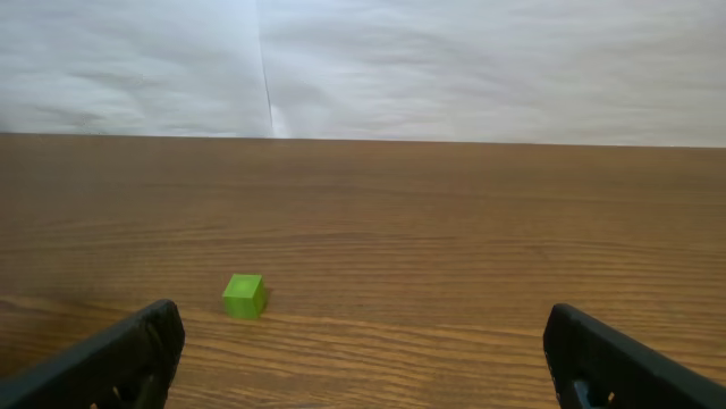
Align with the green cube near (244, 294): left or right? Left
What's the remaining forward stroke to the green cube near (244, 294)? Approx. 0.160 m
